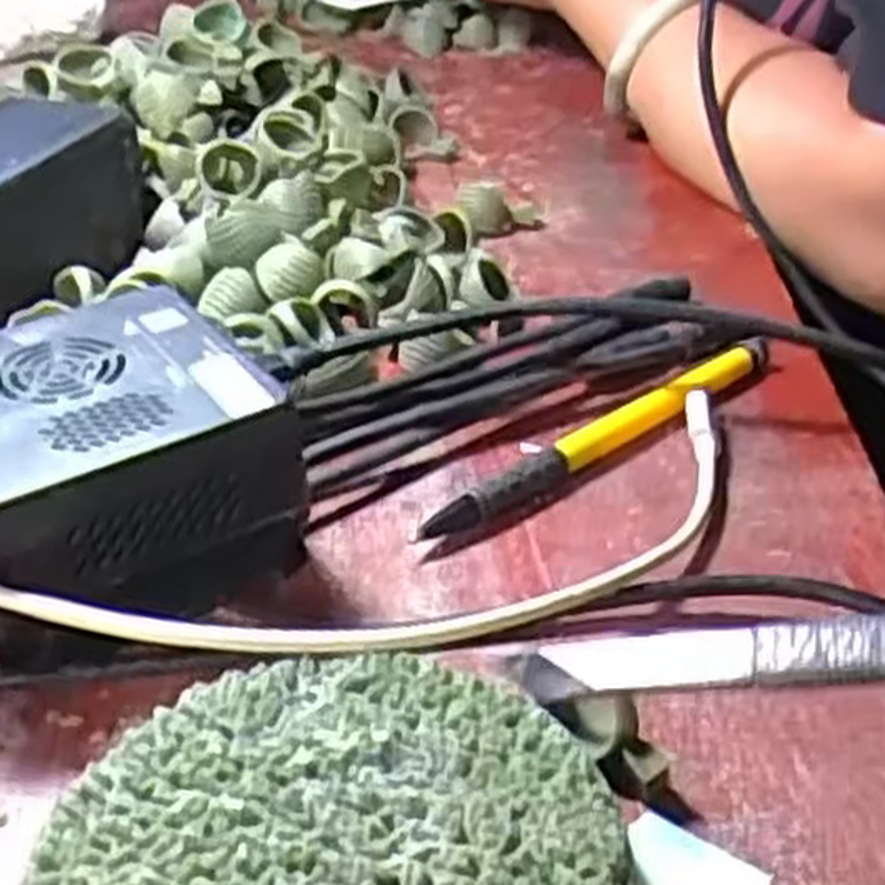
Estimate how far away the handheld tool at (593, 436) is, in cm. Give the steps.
Edge pixels: (428, 543), (759, 342)
Physical size across the line of sight ≈ 10.9 cm
Apparent size = √((759 - 428)² + (543 - 342)²) = 387 px
Focal length ≈ 1280 px
Distance = focal length × physical size / apparent size = 1280 × 10.9 / 387 = 36.1 cm
